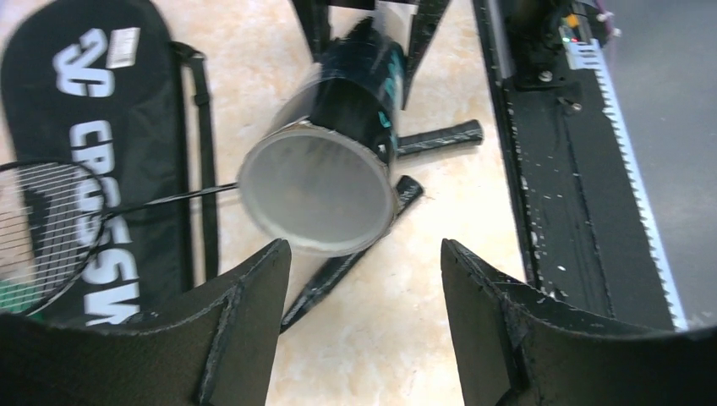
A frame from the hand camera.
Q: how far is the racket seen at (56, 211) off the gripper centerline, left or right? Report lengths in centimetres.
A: 34.4 cm left.
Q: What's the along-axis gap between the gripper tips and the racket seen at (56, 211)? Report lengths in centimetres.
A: 17.1 cm.
